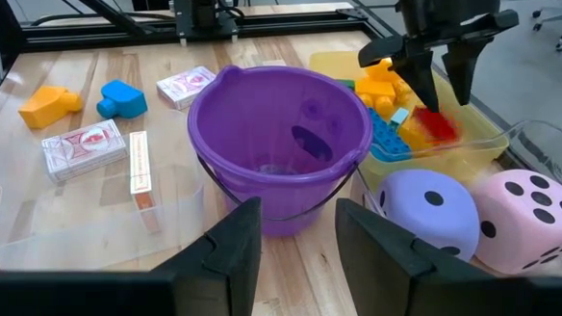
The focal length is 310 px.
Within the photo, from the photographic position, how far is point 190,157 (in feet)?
1.388

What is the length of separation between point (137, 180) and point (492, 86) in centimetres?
270.3

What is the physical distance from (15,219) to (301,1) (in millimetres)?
3406

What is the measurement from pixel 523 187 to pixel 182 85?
1.537 ft

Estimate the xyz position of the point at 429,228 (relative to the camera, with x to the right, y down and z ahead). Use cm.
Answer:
(12.8, 6.1, 27.3)

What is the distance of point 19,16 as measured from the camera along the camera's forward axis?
1.873ft

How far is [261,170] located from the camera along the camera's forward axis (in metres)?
0.395

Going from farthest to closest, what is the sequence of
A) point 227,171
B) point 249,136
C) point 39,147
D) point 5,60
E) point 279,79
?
point 5,60 > point 39,147 > point 249,136 > point 279,79 > point 227,171

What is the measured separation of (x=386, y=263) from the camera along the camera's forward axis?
70 mm

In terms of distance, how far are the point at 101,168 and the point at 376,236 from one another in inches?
16.14

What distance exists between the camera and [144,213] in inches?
10.57

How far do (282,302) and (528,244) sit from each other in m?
0.232

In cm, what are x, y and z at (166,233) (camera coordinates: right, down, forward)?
(-11.4, 7.4, 30.5)

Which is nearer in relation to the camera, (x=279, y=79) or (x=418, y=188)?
(x=418, y=188)

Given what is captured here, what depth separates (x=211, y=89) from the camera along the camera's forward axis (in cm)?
30.6

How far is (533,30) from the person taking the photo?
3.101m

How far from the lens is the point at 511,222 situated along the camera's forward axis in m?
0.297

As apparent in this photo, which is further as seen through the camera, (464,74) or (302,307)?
(464,74)

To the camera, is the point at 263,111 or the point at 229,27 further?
the point at 229,27

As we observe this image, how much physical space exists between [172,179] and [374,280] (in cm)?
35.6

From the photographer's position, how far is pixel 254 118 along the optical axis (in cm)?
36.4

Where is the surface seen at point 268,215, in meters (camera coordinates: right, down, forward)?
(-0.012, 0.050, 0.276)

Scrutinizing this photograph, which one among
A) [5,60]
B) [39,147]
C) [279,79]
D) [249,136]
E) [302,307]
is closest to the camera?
[302,307]
